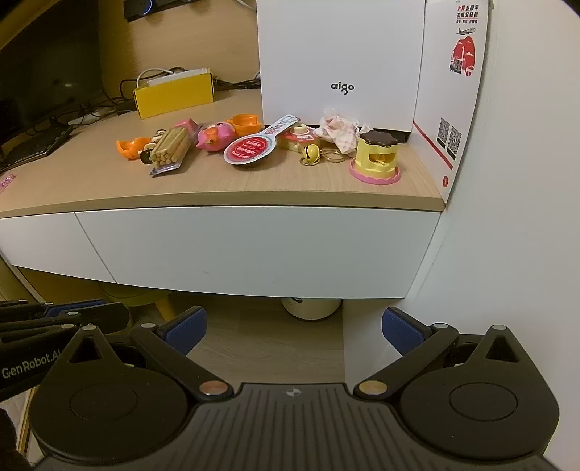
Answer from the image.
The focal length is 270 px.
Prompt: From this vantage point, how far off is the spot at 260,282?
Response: 33.4 cm

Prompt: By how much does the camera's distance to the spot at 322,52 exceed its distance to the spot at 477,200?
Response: 8.5 cm

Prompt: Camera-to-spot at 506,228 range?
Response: 14.2 cm

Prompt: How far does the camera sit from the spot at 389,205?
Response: 24.8 cm

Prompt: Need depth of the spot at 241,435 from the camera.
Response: 4.2 cm

